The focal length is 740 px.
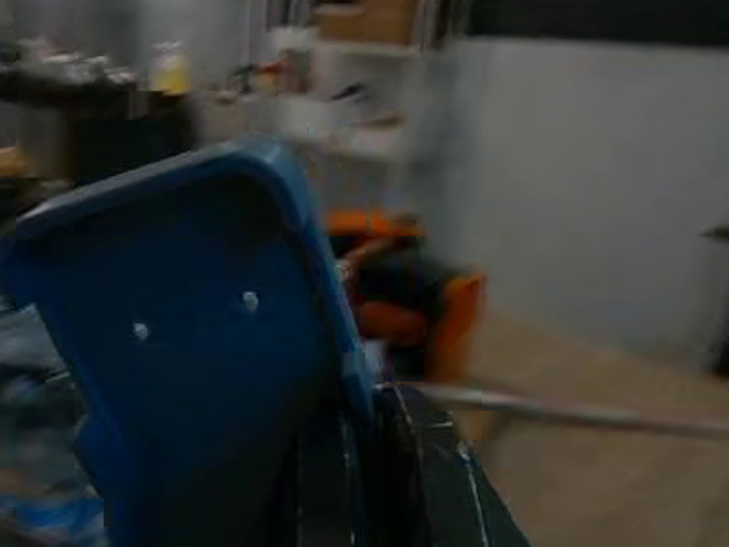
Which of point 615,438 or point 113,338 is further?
point 615,438

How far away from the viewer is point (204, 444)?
119 mm

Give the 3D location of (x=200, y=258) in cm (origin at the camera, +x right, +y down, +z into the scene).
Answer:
(-2.5, -0.2, 11.1)

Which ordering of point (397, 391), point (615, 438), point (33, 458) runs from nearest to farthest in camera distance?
point (397, 391) → point (33, 458) → point (615, 438)

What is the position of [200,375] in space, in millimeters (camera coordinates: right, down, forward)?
(-26, 16, 117)

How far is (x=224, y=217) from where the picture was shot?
0.11m

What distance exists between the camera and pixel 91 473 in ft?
0.39

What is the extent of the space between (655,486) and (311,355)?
0.37 meters

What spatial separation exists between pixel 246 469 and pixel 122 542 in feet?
0.08

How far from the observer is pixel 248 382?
116 mm

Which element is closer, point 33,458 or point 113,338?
point 113,338

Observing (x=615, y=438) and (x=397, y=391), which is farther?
(x=615, y=438)

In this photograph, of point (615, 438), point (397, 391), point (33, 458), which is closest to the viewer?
point (397, 391)

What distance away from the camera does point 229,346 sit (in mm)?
115

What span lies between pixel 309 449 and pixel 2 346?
0.36 meters

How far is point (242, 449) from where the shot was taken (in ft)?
0.39

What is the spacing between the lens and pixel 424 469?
0.08 m

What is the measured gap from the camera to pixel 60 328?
11.6 cm

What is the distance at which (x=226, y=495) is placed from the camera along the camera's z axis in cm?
11.9

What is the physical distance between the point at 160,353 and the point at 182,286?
1.2cm

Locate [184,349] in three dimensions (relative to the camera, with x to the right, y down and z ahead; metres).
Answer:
(-0.028, 0.012, 0.116)

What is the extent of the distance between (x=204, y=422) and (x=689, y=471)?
0.41 meters

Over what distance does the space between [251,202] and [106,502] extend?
0.185 ft
